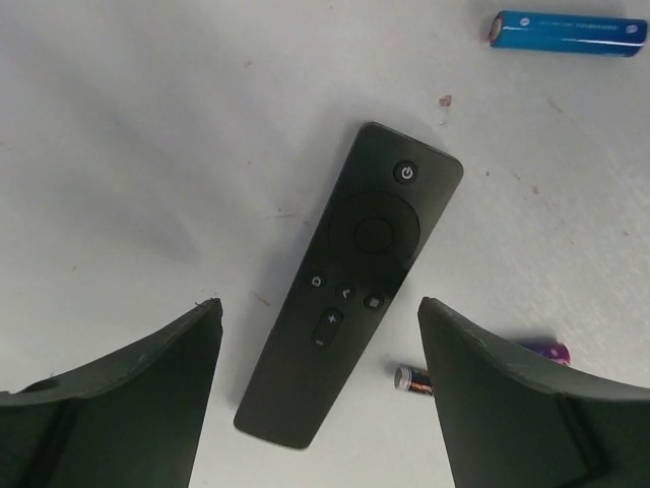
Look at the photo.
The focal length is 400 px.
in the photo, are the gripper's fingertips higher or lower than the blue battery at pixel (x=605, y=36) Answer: The gripper's fingertips are lower in the photo.
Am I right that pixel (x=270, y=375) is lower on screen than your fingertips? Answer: Yes.
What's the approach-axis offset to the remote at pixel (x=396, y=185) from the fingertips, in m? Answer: 0.017 meters along the approach axis.
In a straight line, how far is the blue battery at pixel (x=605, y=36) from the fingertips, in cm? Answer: The fingertips are 12.0 centimeters from the blue battery at pixel (x=605, y=36).
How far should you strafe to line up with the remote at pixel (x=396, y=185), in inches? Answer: My estimate is 1.0 inches to the right.
